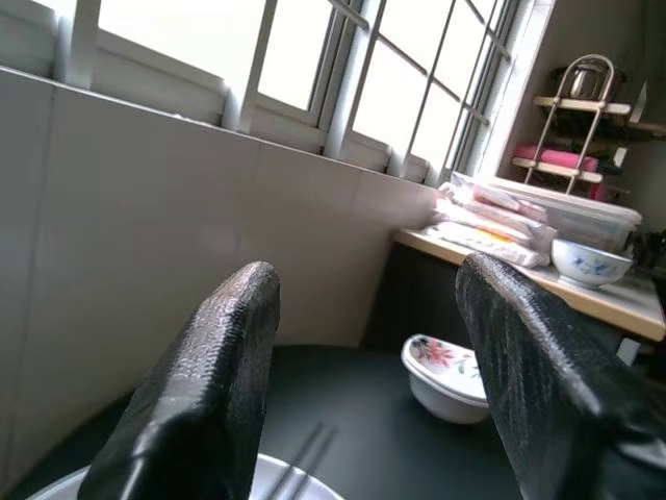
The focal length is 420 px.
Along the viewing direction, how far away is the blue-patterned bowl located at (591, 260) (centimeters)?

Approx. 66.6 centimeters.

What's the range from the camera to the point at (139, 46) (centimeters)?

Approx. 39.7 centimeters.

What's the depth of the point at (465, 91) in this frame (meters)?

Approx. 0.967 meters.

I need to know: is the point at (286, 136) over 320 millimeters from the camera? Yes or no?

Yes.

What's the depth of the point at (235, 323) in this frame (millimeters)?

Approx. 70 millimeters.

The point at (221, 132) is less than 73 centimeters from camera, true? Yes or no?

Yes.

